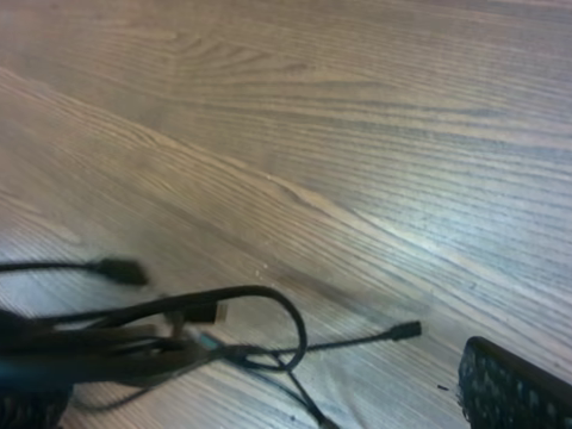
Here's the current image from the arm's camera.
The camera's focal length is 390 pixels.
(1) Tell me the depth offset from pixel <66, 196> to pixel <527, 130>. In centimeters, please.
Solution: -19.2 centimeters
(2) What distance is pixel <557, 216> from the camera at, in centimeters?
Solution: 29.6 centimeters
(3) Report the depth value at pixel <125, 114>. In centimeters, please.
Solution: 48.3 centimeters
